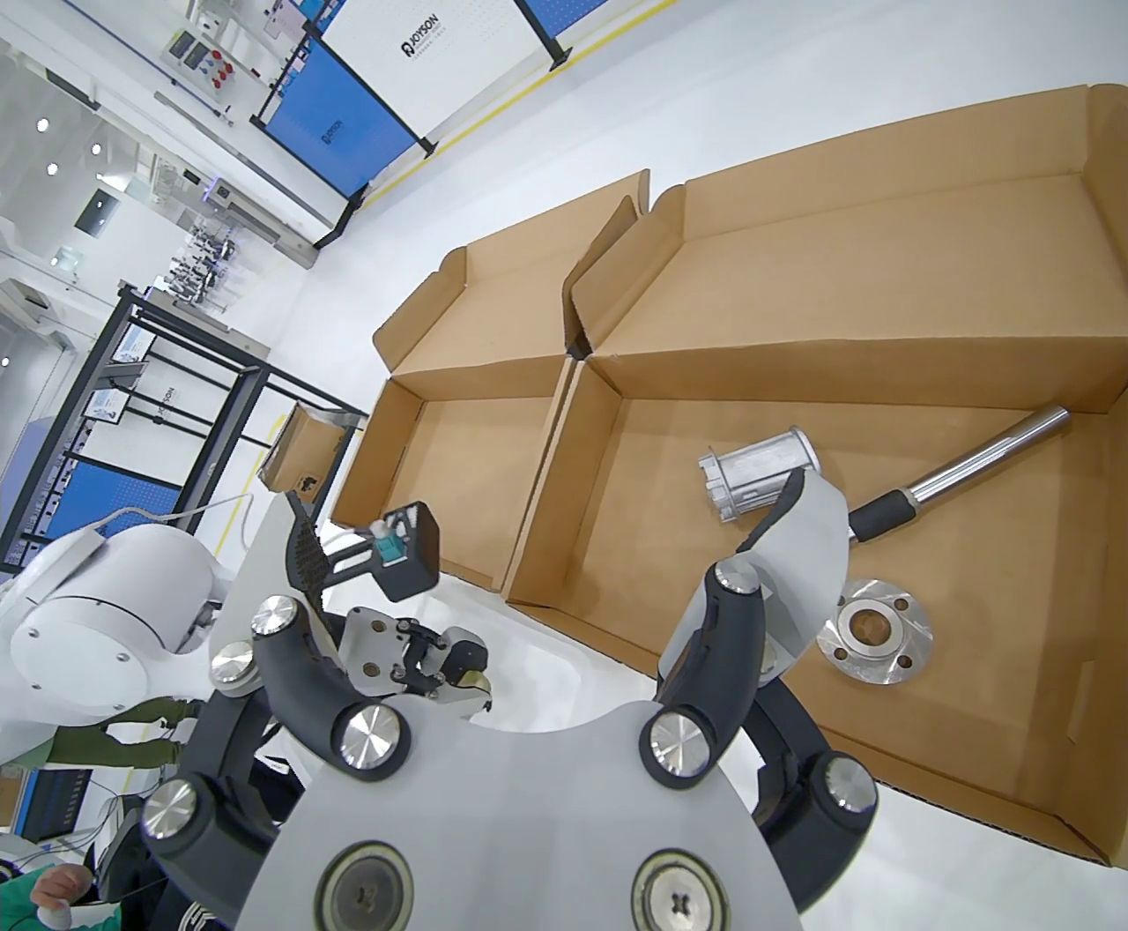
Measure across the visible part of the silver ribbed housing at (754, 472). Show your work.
Actual size: about 6.7 cm
Edge pixels: (708, 493), (813, 447)
Apparent size = sqrt((813 - 708)^2 + (493 - 447)^2) = 115 px
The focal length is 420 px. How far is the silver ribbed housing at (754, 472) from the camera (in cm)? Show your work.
Depth = focal length * actual size / apparent size = 420 * 6.7 / 115 = 24.5 cm
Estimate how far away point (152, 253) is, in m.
4.031
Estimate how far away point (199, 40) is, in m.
2.620
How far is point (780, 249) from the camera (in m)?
0.337
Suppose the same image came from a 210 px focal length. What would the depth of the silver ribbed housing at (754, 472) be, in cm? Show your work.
Depth = focal length * actual size / apparent size = 210 * 6.7 / 115 = 12.2 cm
